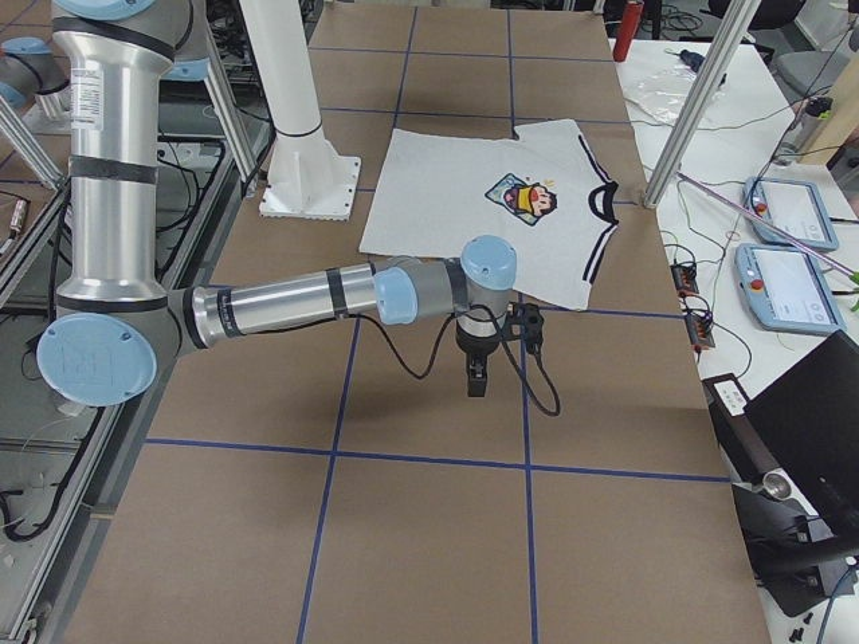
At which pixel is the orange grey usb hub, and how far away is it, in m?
(685, 278), 1.381 m
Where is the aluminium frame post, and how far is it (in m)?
(703, 95), 1.141 m
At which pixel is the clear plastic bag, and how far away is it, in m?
(663, 93), 1.969 m
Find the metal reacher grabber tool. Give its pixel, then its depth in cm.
(738, 207), 155.9 cm
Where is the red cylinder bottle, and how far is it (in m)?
(630, 22), 1.980 m
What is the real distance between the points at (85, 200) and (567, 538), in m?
0.925
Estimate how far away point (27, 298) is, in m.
2.150
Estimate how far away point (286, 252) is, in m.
1.343
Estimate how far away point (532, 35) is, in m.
2.043
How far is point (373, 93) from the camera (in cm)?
178.1
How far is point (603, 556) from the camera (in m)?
0.912
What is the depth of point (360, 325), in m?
1.204
